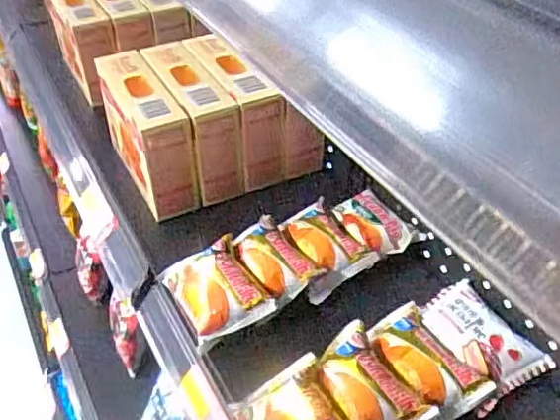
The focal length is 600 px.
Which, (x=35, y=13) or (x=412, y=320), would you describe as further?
(x=35, y=13)

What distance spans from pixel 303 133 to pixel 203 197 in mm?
130

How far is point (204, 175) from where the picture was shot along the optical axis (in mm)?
639

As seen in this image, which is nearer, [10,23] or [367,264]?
[367,264]

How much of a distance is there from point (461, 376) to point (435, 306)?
75 mm

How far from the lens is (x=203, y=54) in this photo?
0.663 metres

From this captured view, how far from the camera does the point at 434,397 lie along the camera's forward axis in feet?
1.442

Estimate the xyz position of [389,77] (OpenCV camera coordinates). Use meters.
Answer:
(0.075, -0.091, 0.411)

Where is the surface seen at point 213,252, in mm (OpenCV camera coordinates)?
(-60, 38, 540)

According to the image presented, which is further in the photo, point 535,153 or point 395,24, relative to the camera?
point 535,153

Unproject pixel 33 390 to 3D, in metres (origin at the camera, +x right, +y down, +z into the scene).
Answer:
(-0.899, 0.658, 2.171)

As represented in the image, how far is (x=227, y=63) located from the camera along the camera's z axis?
64.9cm

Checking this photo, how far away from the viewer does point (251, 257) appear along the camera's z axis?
55.6cm

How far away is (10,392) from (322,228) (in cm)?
196.5

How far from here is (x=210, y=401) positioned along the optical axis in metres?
0.484

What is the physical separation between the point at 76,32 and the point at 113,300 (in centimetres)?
52.3

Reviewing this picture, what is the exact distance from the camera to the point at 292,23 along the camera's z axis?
35.6cm

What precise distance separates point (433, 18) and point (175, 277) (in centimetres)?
32.8

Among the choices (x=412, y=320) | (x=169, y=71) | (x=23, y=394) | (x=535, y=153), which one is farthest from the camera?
(x=23, y=394)

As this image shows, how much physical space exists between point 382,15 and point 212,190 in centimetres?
35.5

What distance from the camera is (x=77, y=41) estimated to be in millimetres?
753

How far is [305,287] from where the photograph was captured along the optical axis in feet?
1.726

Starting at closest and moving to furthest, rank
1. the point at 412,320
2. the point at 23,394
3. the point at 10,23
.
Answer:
the point at 412,320
the point at 10,23
the point at 23,394
